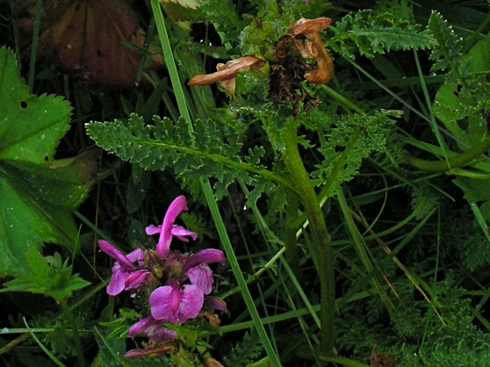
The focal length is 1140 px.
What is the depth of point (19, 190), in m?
0.383
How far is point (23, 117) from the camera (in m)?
0.381
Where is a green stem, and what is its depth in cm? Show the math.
Location: (314, 230)
Edge pixels: (290, 118), (330, 351)
Apparent size = sqrt((330 - 290)^2 + (351 - 118)^2) = 236 px
True size ≈ 7.0 cm
Depth = focal length * true size / apparent size = 1140 * 7.0 / 236 = 33.8 cm
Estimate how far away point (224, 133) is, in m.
0.321
